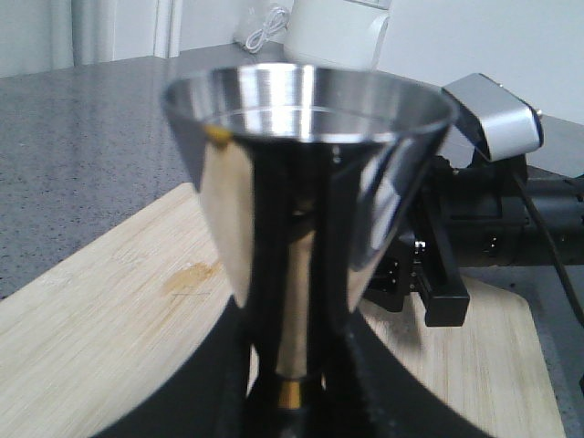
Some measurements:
The camera is separated from the point at 159,357 by 8.4 inches.
The camera is separated from the point at 162,234 by 11.9 inches.
The camera is separated from the point at 441,34 by 45.5 inches.
The camera is separated from the point at 11,308 by 8.7 inches.
The camera is separated from the point at 495,174 by 10.8 inches.
The camera is separated from the point at 240,332 by 3.5 inches.
